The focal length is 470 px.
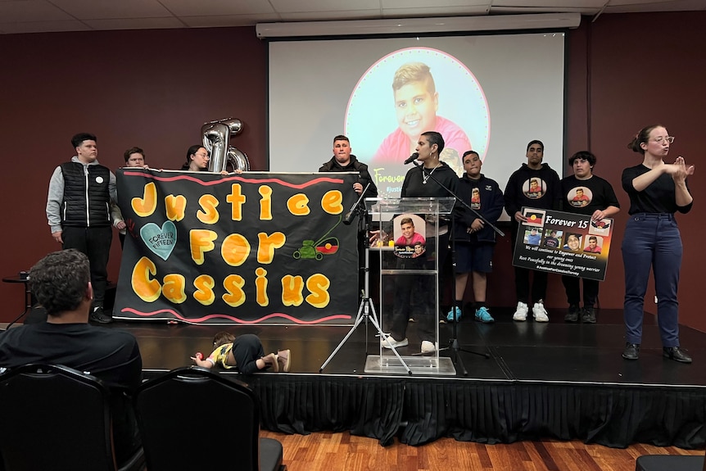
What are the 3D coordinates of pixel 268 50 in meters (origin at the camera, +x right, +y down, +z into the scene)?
(-0.88, -1.91, 4.86)

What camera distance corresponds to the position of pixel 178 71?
5.03m

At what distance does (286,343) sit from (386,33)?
3253mm

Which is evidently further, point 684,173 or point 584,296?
point 584,296

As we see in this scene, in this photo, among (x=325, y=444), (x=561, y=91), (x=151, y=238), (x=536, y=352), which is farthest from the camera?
(x=561, y=91)

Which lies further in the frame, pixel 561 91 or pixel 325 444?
pixel 561 91

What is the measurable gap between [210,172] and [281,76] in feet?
4.78

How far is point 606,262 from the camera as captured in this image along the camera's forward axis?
3.81 metres

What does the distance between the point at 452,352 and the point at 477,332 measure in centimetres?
72

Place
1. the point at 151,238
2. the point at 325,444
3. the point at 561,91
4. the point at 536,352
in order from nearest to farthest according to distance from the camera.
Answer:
1. the point at 325,444
2. the point at 536,352
3. the point at 151,238
4. the point at 561,91

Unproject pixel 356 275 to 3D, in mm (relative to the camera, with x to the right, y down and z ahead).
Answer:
(30, 326, 3816)

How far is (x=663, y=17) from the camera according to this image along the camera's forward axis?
4570 millimetres

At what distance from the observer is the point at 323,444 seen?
242cm

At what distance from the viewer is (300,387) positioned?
2.54 metres

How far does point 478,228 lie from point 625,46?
8.13ft

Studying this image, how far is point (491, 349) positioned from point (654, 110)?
10.6ft

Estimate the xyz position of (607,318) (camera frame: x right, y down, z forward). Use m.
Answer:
(2.21, 0.72, 4.08)

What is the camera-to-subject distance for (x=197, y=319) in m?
3.84

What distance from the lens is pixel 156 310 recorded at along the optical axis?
12.6 feet

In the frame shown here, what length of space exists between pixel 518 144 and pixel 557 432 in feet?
9.82

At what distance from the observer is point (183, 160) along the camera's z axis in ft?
16.8

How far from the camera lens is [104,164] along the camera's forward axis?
511cm

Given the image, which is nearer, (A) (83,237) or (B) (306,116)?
(A) (83,237)
